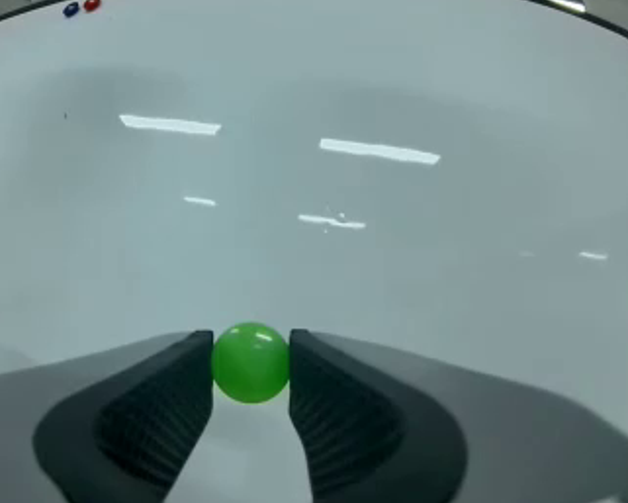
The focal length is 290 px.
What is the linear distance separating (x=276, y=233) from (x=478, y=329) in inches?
6.22

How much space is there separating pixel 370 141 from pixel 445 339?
0.506 ft

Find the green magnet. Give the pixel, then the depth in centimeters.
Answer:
(253,359), 11.0 centimeters

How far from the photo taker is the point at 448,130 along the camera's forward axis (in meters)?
0.231

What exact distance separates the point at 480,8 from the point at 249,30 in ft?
0.907

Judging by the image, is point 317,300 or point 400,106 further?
point 400,106

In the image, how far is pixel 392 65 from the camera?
0.241 meters

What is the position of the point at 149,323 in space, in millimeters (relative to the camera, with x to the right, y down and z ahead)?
(-115, 57, 196)

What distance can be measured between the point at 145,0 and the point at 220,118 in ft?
0.812

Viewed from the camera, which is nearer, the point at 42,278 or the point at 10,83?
the point at 42,278

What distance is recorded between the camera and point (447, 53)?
0.247m

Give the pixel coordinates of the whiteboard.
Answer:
[390, 204]

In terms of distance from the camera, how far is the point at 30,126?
0.713ft

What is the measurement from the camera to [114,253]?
0.663ft

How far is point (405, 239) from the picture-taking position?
21.5 cm

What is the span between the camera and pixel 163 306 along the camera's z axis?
19.8 cm

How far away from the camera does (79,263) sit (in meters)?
0.199

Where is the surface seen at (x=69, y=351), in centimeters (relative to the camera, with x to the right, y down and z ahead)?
(-18.6, 9.0, 18.7)
